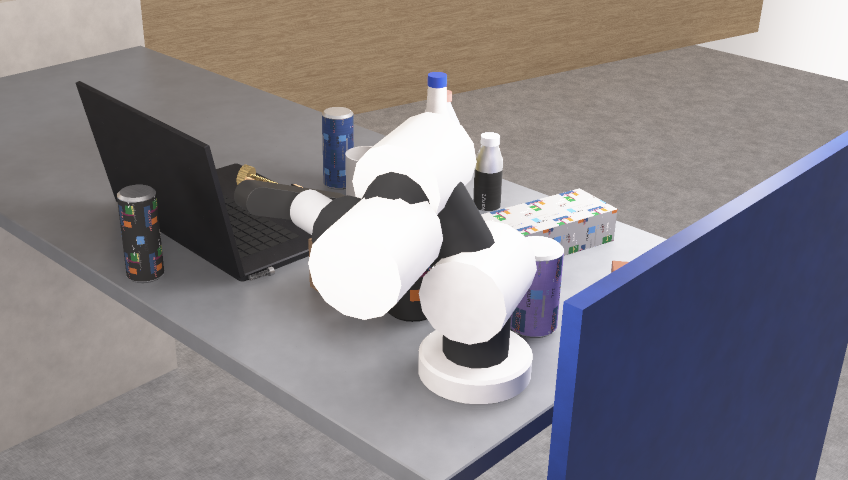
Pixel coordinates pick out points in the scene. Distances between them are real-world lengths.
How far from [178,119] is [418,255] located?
3.673 ft

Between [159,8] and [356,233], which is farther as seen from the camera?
[159,8]

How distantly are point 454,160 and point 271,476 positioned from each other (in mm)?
1570

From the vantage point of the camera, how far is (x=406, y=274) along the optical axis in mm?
1089

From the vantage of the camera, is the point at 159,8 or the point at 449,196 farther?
the point at 159,8

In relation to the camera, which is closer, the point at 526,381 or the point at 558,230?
the point at 526,381

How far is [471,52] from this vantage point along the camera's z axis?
16.693ft

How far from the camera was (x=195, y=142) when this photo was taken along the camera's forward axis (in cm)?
139.3

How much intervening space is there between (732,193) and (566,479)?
11.043ft

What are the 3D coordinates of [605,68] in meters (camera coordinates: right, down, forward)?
(0.959, -0.906, 5.549)

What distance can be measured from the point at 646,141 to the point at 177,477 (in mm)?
2787

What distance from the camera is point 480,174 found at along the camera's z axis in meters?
1.680

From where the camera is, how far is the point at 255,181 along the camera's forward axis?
48.23 inches

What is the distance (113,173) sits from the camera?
167.0cm

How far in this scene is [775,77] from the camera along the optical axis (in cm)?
547.1

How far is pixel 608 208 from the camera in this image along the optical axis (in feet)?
5.330

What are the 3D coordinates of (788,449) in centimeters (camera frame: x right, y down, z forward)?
(50.9, 29.3, 146.8)
